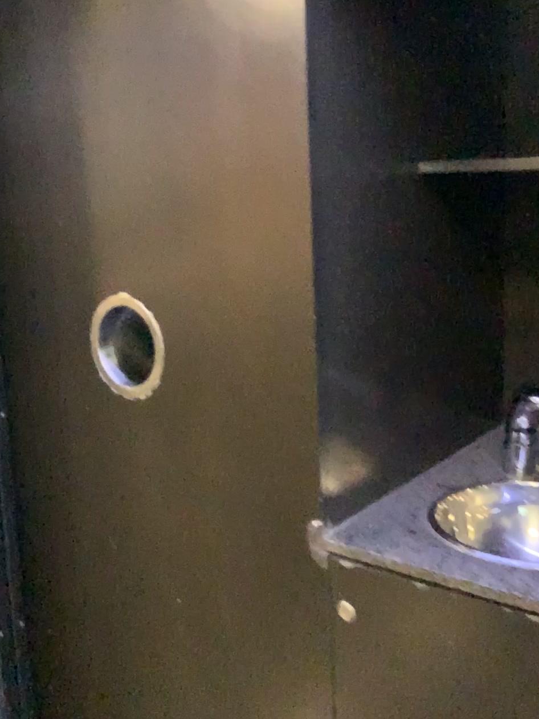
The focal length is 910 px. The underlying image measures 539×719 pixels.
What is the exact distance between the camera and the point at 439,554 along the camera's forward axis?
138cm

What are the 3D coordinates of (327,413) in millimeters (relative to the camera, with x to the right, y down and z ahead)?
(86, 79, 1370)

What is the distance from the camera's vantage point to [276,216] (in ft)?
4.40

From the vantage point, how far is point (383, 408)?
1506 mm

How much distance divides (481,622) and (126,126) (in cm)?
94

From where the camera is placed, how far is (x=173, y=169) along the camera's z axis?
4.76 ft

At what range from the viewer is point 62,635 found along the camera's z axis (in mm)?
1885

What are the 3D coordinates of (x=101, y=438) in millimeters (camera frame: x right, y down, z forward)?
(-311, 146, 1690)

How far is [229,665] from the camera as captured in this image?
1604 millimetres

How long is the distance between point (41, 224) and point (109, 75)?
33 centimetres

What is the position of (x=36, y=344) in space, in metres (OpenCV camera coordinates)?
(-0.45, -0.03, 1.76)

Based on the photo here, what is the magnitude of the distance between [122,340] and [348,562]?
1.92 ft

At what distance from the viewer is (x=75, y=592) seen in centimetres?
183

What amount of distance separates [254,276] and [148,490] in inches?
18.9

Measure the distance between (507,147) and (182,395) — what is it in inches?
31.2

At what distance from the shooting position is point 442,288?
5.39ft

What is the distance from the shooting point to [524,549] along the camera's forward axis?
59.2 inches
